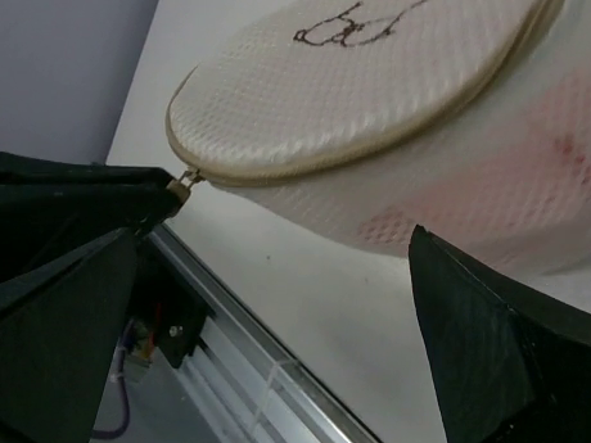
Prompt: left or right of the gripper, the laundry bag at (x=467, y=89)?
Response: right

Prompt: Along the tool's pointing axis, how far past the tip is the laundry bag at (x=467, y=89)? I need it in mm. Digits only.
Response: 29

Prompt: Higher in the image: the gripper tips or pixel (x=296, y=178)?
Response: pixel (x=296, y=178)

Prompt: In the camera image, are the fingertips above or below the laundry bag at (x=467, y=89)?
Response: below

